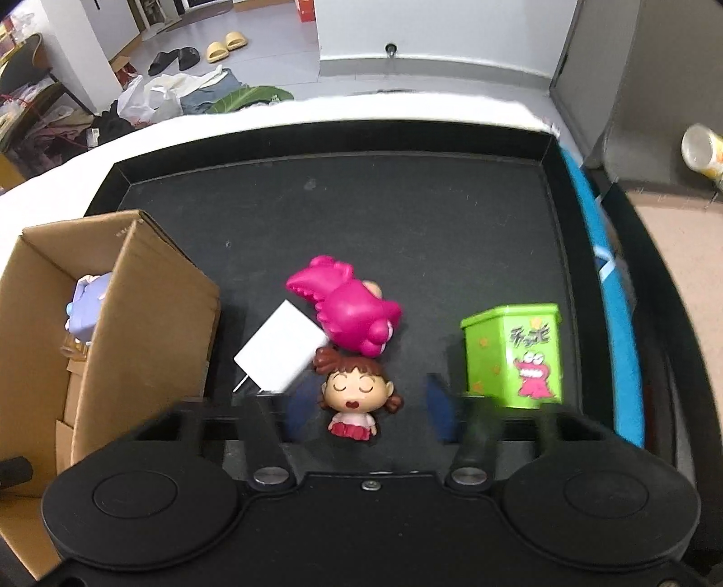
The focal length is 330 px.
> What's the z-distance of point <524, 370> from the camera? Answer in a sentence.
The picture puts point <524, 370> at a depth of 14 centimeters.
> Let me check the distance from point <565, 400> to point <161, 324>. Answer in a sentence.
Between point <565, 400> and point <161, 324>, the distance is 23 centimeters.
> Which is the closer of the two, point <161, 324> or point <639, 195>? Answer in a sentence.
The nearer to the camera, of point <161, 324> and point <639, 195>, is point <161, 324>.
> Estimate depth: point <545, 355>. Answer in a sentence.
Looking through the camera, point <545, 355> is about 14 centimeters away.
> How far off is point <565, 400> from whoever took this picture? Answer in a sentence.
The camera is separated from point <565, 400> by 17 centimeters.
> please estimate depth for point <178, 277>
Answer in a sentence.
Along the camera's viewing axis, point <178, 277> is 15 centimeters out.
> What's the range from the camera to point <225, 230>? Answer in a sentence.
From the viewpoint of this photo, point <225, 230> is 24 centimeters away.
